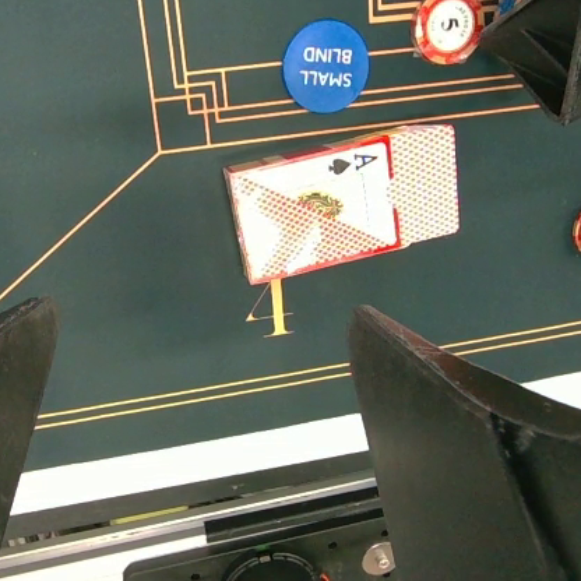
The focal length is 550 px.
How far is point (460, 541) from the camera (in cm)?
7.9
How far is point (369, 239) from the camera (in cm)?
31.2
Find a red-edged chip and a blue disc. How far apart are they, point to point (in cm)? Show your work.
Red-edged chip: pixel (449, 18), depth ≈ 29.7 cm
Blue disc: pixel (327, 57), depth ≈ 29.8 cm
Difference in the image plane ≈ 7.0 cm
Depth difference = 29.8 − 29.7 = 0.1 cm
Straight-line distance = √(difference in the image plane² + depth difference²) = √(7.0² + 0.1²) = 7.0 cm
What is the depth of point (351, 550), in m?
0.398
